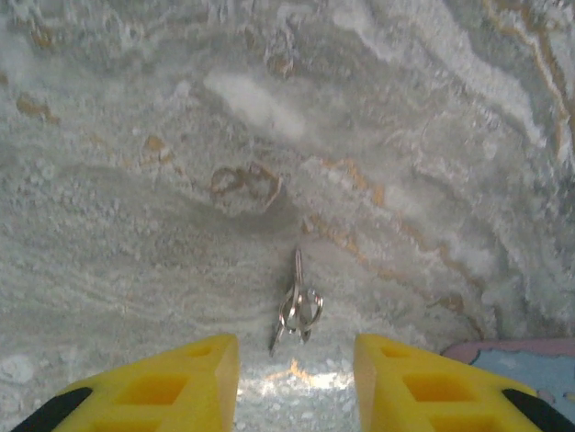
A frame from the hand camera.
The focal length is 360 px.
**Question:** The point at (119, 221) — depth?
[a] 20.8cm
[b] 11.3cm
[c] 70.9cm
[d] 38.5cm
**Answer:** b

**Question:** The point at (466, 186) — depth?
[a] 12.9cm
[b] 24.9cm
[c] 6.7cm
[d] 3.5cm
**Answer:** a

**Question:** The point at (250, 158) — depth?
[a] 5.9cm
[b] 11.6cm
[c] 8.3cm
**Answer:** b

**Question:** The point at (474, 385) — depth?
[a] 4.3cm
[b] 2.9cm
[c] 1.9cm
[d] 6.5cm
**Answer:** d

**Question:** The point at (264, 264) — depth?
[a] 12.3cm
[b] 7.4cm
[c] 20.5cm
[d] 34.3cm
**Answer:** a

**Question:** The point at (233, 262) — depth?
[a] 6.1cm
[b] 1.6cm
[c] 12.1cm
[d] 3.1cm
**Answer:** c

